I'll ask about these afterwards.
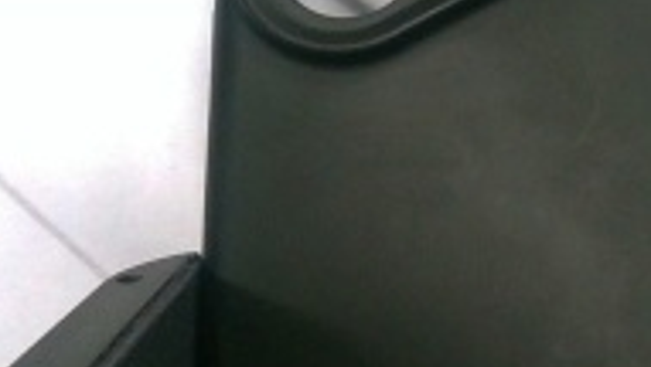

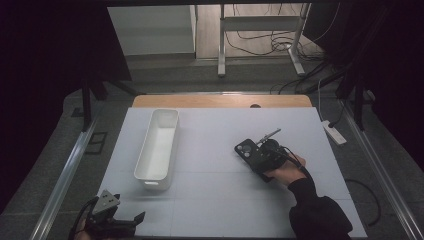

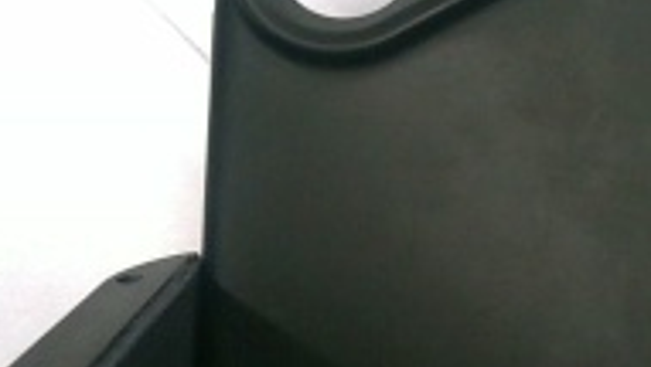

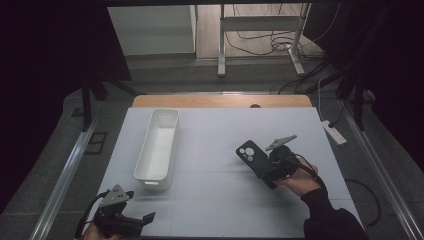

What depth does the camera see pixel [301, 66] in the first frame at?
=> Estimated at 9.3 centimetres.
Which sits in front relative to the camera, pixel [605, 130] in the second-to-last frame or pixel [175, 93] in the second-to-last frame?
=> Should be pixel [605, 130] in the second-to-last frame.
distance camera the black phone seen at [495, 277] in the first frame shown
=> It's 8.4 centimetres away.
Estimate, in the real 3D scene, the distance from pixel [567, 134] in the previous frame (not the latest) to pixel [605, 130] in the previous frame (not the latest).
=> Roughly 0.4 centimetres.
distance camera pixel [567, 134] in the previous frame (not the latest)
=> The depth is 8.0 centimetres.
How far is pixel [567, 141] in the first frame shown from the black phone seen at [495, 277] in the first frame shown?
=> Roughly 1.8 centimetres in a straight line.
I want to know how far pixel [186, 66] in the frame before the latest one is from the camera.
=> It's 18.4 centimetres away.
